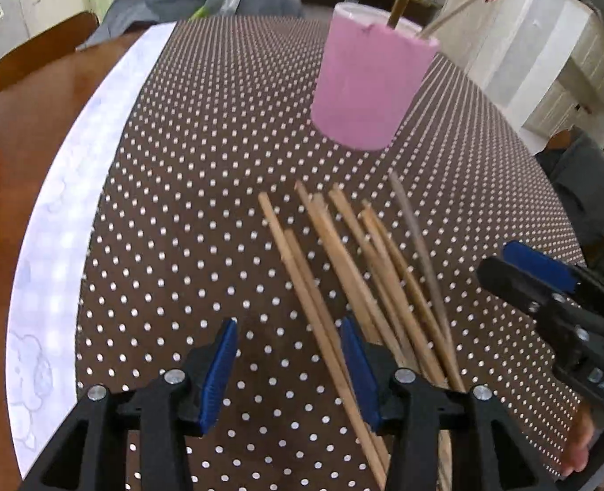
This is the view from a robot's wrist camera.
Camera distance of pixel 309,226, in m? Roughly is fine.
approx. 0.18 metres
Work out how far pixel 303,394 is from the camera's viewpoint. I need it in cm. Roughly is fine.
approx. 13 centimetres
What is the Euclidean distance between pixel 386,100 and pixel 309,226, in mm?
approx. 101 millimetres
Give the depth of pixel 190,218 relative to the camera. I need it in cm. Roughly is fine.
approx. 17 centimetres
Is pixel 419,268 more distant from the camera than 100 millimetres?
yes
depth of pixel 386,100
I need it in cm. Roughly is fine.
approx. 16 centimetres
